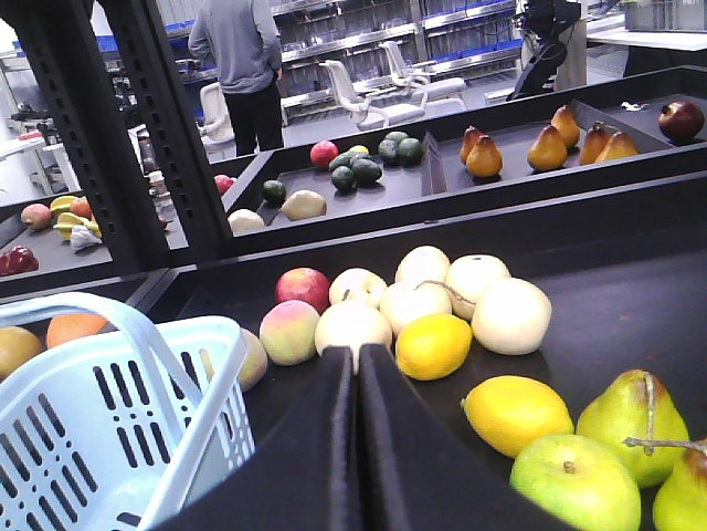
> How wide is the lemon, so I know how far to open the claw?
7.7 cm
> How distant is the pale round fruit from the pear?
28.1 cm
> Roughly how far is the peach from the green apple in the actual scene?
36.7 cm
